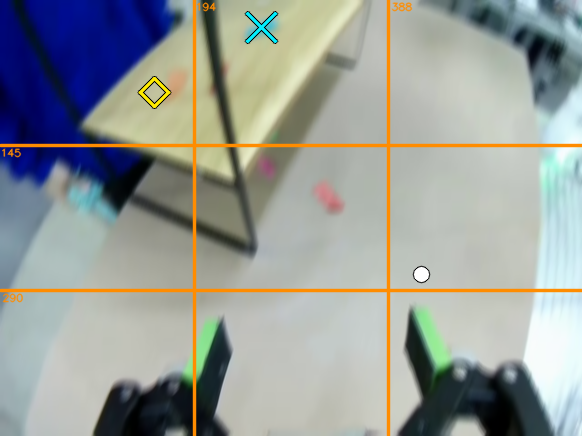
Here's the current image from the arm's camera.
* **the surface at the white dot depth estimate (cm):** 40
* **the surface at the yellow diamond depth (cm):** 31
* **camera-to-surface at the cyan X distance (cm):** 35
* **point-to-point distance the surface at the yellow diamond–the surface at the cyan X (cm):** 15
